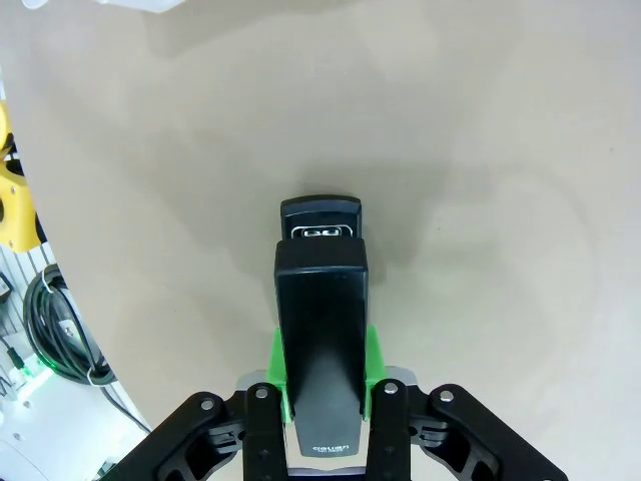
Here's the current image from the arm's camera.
### Which has the larger distance to the camera, the surface at x=381, y=75 or the surface at x=399, y=390?
The surface at x=381, y=75

### Which has the larger distance to the camera, the surface at x=501, y=135 or the surface at x=155, y=316?
The surface at x=155, y=316

### Which has the larger distance to the camera, the surface at x=488, y=175 or the surface at x=391, y=313?
The surface at x=391, y=313

### Tell me the distance from the viewpoint to the surface at x=127, y=122.
14.5 cm

### Now find how far the surface at x=381, y=75 is from the surface at x=127, y=122.
11.4 cm

### Calculate the distance from the surface at x=155, y=316 to the surface at x=488, y=175.
17.5 cm

